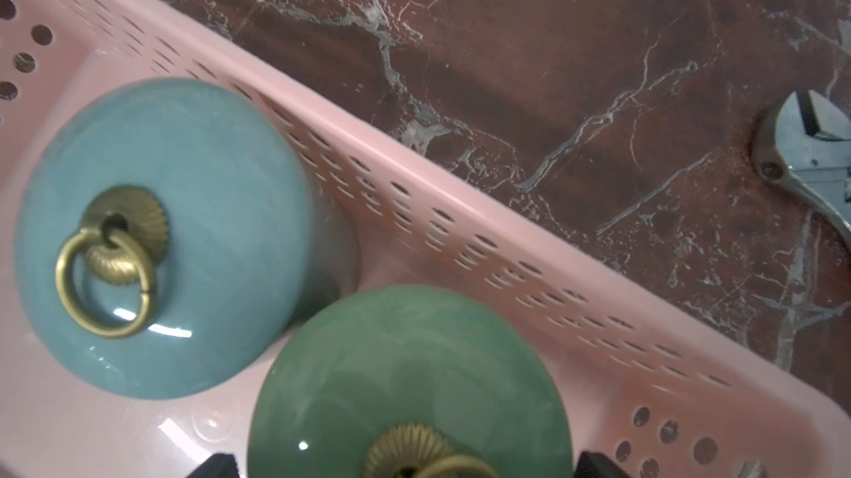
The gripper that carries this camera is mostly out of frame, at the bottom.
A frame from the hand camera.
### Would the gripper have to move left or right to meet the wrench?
Right

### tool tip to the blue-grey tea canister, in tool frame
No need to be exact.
Left: 52mm, then up: 55mm, then forward: 15mm

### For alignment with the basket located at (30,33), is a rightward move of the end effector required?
No

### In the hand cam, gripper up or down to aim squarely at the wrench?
Up

